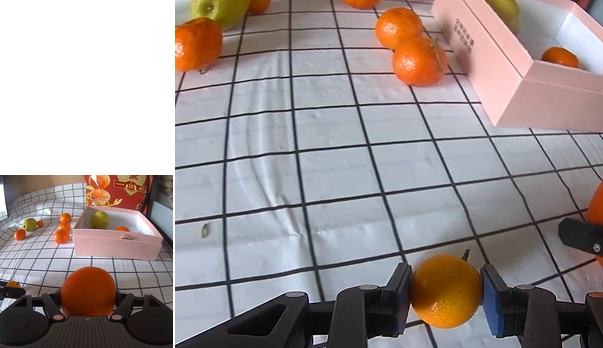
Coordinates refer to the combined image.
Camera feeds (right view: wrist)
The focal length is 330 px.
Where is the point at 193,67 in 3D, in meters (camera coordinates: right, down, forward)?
(-0.154, -0.082, 0.218)

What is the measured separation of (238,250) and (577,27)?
1.488 ft

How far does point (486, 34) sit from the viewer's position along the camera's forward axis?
0.255 m

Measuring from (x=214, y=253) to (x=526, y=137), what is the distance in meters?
0.240

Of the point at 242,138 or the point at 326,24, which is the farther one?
the point at 326,24

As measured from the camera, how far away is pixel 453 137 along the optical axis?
0.240 meters

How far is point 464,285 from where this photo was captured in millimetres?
124

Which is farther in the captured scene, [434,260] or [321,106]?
[321,106]

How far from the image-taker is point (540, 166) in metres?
0.240

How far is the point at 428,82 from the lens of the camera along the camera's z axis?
25.7cm

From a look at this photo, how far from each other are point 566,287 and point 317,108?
205 mm

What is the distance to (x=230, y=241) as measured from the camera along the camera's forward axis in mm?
163

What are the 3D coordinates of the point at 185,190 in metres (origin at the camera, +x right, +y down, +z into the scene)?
(-0.124, 0.008, 0.174)

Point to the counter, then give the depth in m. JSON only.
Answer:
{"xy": [308, 146], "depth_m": 0.211}

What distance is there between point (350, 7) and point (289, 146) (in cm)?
21.4

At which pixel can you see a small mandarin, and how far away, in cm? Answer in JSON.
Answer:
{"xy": [445, 291], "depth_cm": 12.3}

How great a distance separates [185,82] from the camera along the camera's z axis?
0.748ft

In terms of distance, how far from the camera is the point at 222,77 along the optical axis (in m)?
0.237

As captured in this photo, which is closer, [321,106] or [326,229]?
[326,229]
